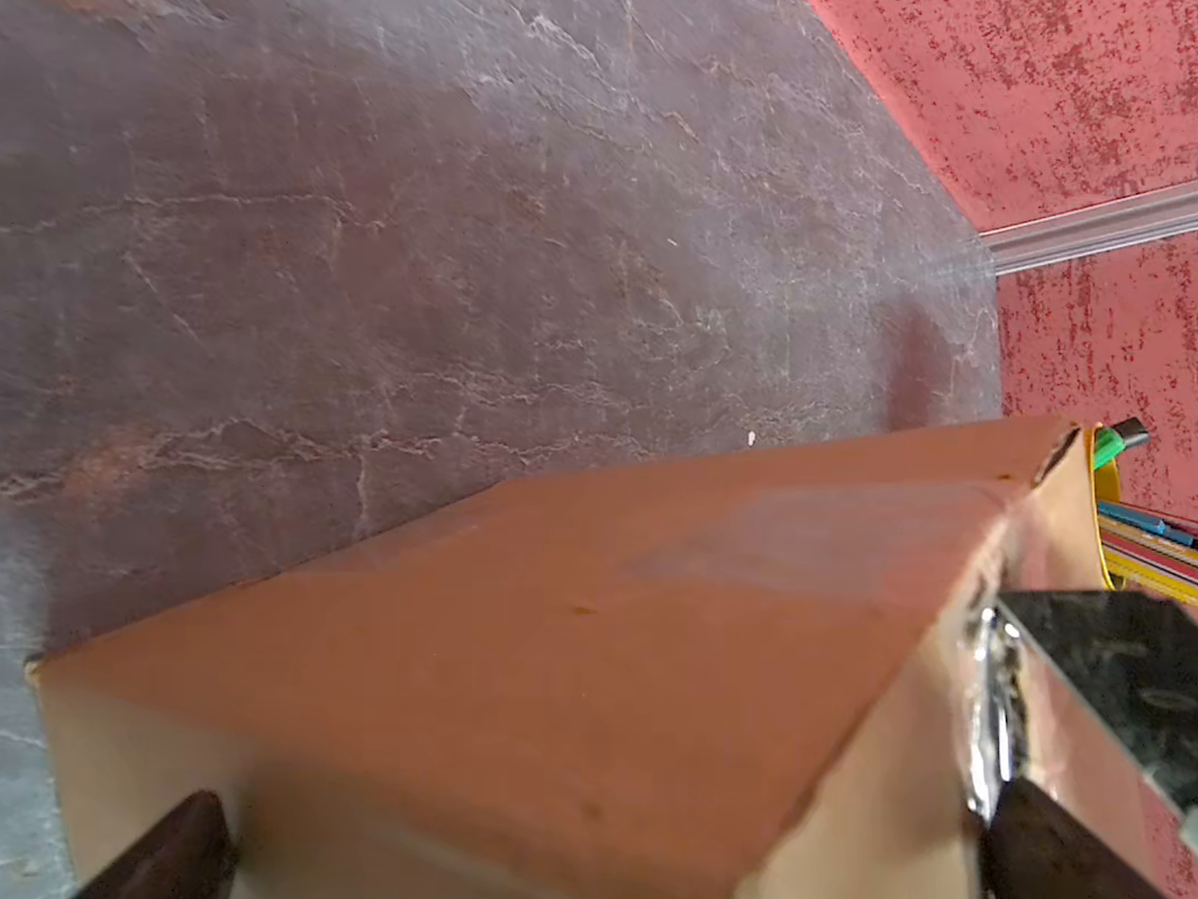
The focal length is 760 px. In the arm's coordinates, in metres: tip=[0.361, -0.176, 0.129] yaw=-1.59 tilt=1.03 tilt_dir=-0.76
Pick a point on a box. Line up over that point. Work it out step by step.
Box: at (484, 893)
Going straight down, the gripper lands at: (601, 834)
Gap right in the picture ≈ -0.031 m
Gap up in the picture ≈ 0.004 m
Picture right, in the arm's axes = (cos(yaw), sin(yaw)) = (cos(-1.59), sin(-1.59)) = (-0.019, -1.000)
Picture up, in the arm's axes = (-sin(yaw), cos(yaw)) = (1.000, -0.019)
Move = gap right · picture right + gap up · picture up = -0.031 · (-0.019, -1.000) + 0.004 · (1.000, -0.019) = (0.005, 0.031) m
Goal = tip + move = (0.361, -0.176) + (0.005, 0.031) = (0.366, -0.145) m
Distance to move = √(0.005² + 0.031²) = 0.031 m
Already lined up (within 0.02 m)? 0.031 ≥ 0.02, so no
